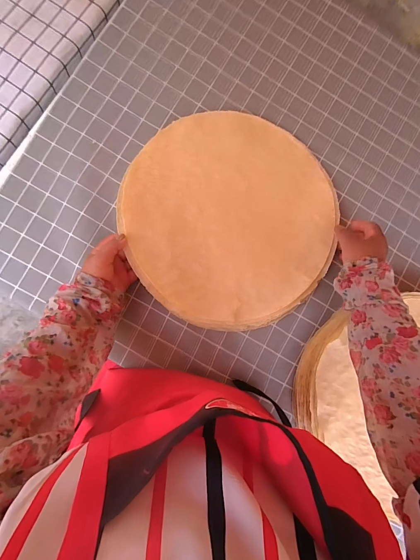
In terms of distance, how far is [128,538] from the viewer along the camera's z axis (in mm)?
169

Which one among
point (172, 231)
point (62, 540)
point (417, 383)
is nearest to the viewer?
point (62, 540)

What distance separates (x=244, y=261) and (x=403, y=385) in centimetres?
28.7

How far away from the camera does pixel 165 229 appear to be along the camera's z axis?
499 mm

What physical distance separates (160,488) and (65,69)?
2.202 ft

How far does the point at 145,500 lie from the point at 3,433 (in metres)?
0.17

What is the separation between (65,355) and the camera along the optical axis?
36.3cm

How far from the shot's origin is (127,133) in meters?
0.52

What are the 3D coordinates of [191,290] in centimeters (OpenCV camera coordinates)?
(-3.1, 1.8, 49.8)

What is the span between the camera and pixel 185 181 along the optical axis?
52.1 centimetres

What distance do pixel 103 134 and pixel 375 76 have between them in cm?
53.0

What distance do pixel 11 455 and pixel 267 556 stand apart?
0.20m

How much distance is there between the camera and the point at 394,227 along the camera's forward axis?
1.840ft

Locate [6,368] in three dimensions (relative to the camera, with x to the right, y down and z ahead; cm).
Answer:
(-21.6, 9.3, 31.6)

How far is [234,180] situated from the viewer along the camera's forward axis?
0.53 metres

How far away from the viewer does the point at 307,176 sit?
0.54 m

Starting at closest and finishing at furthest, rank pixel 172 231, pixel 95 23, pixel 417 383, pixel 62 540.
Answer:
1. pixel 62 540
2. pixel 417 383
3. pixel 172 231
4. pixel 95 23

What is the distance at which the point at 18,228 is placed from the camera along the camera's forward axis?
0.49 meters

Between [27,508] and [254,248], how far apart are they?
0.44 meters

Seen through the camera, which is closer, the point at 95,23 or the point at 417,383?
the point at 417,383

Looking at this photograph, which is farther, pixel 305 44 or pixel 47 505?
pixel 305 44

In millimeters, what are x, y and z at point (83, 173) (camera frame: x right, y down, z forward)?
(-215, -181, 505)
